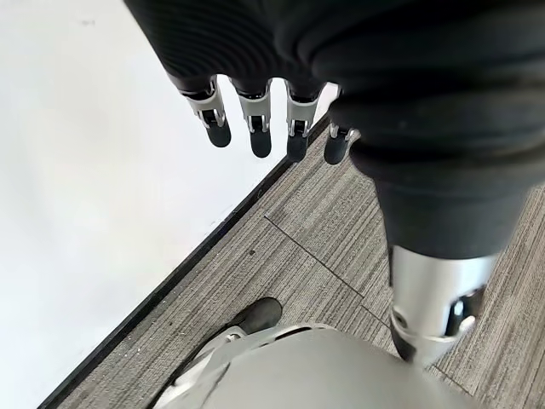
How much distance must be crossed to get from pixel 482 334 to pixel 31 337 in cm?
88.1

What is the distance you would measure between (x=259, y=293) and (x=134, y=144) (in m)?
0.390

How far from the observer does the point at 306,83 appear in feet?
0.385

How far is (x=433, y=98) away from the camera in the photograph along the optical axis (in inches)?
1.84

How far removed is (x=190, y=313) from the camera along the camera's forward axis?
0.565m

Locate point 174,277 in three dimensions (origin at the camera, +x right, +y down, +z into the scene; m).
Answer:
(-0.223, 0.125, 0.577)

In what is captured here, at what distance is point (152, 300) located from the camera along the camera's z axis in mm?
557

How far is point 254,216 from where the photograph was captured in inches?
25.66

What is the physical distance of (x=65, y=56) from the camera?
0.755 ft

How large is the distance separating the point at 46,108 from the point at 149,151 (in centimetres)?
11.9

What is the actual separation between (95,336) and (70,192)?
353mm

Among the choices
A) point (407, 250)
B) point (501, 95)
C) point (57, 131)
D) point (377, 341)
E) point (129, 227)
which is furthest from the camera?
point (377, 341)

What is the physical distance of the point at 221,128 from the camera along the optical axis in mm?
168

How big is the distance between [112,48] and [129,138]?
9.9 centimetres

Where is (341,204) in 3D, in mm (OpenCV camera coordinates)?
(164, -40, 694)

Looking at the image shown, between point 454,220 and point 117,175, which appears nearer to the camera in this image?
point 454,220

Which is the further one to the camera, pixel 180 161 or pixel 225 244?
pixel 225 244

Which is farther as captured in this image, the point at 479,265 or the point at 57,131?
the point at 57,131

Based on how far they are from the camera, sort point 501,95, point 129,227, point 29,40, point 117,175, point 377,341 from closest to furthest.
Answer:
point 501,95
point 29,40
point 117,175
point 129,227
point 377,341

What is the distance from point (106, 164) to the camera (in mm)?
325

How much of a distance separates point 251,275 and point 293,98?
0.503 meters

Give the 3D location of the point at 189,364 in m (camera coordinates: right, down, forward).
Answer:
(-0.176, 0.286, 0.529)

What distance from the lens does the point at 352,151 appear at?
0.224ft
